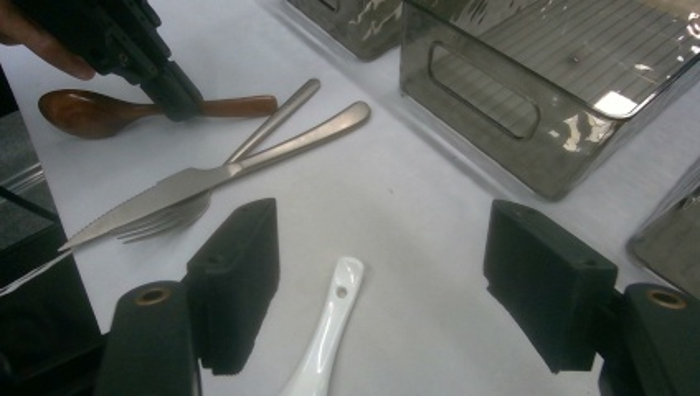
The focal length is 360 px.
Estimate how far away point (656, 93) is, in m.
0.170
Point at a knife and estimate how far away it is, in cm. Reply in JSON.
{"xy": [180, 185], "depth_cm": 25.2}
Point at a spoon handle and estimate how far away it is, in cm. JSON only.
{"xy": [253, 106], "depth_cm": 28.4}
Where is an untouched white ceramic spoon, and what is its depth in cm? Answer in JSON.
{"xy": [314, 377], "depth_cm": 18.1}
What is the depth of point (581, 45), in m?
0.303
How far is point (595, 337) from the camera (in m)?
0.068
